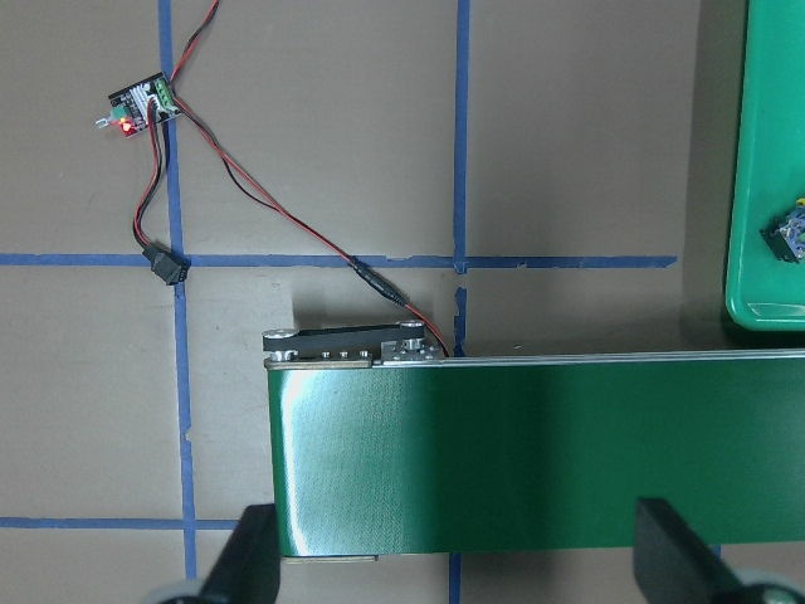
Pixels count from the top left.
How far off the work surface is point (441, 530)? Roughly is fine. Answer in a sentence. Point (441, 530) is 3 in above the work surface.
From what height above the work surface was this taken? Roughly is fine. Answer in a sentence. The lens's height over the work surface is 20 in.
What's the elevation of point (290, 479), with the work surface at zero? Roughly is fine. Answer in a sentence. Relative to the work surface, the height of point (290, 479) is 3 in.
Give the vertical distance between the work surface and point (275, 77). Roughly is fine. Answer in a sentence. Relative to the work surface, the height of point (275, 77) is 0 in.
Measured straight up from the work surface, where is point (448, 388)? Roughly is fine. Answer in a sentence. Measured up from the work surface, point (448, 388) is at 3 in.
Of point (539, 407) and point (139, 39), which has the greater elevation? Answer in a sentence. Of point (539, 407) and point (139, 39), point (539, 407) is higher.
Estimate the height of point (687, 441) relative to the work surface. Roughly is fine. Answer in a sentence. Relative to the work surface, the height of point (687, 441) is 3 in.
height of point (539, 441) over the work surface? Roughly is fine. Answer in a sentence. Point (539, 441) is 3 in above the work surface.
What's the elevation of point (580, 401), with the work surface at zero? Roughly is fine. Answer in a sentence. Point (580, 401) is 3 in above the work surface.
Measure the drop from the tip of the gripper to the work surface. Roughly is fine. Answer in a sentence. The tool tip's height over the work surface is 14 in.
